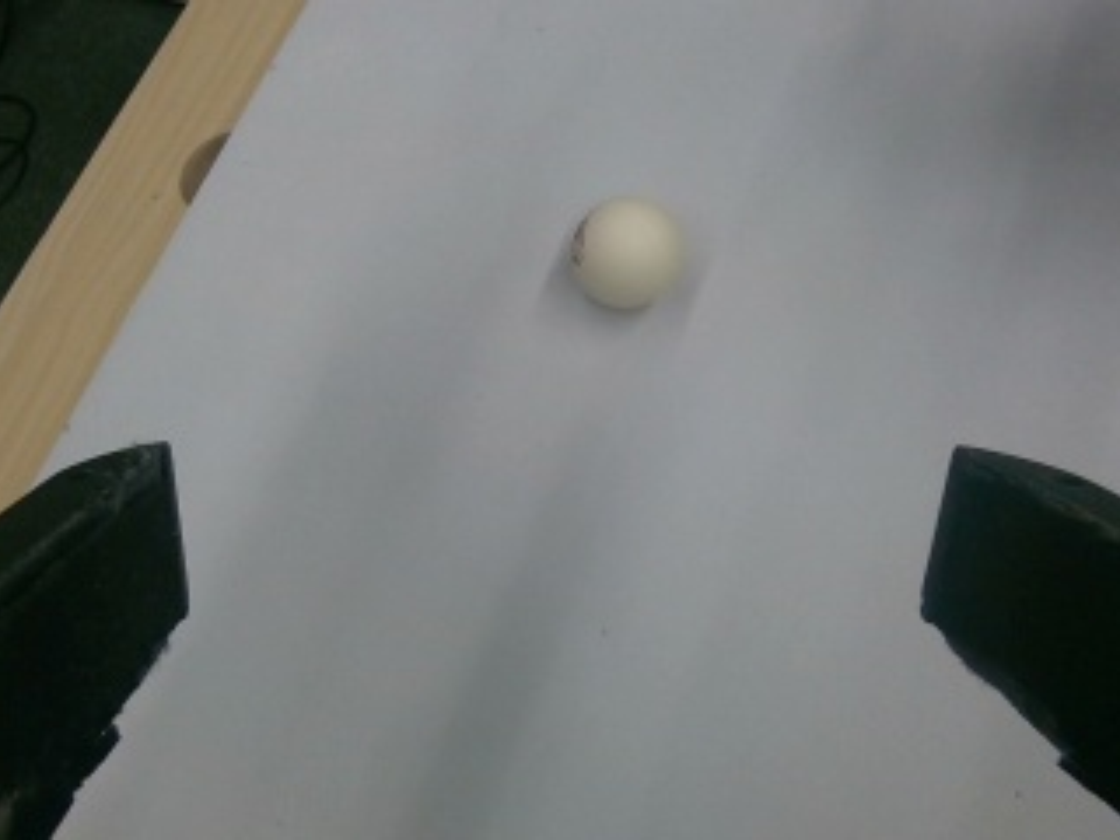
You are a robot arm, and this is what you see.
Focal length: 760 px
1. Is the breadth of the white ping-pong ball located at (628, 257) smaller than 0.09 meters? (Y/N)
Y
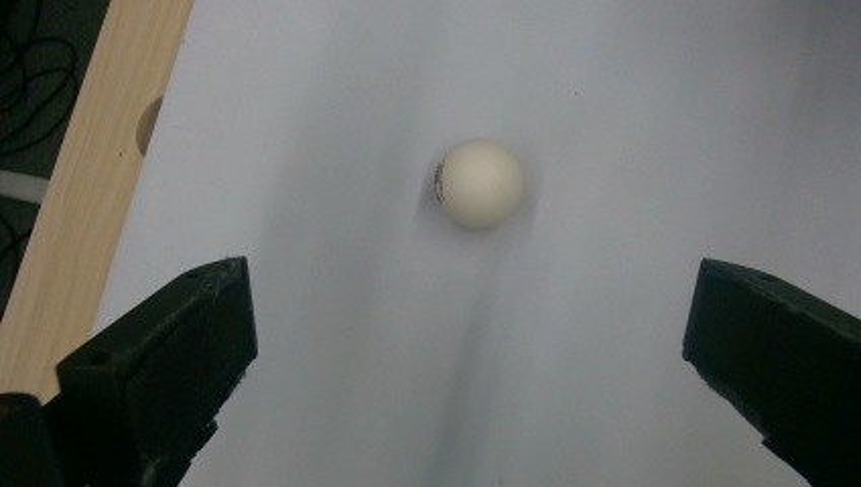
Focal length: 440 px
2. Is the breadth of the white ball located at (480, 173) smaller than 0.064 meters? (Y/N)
Y
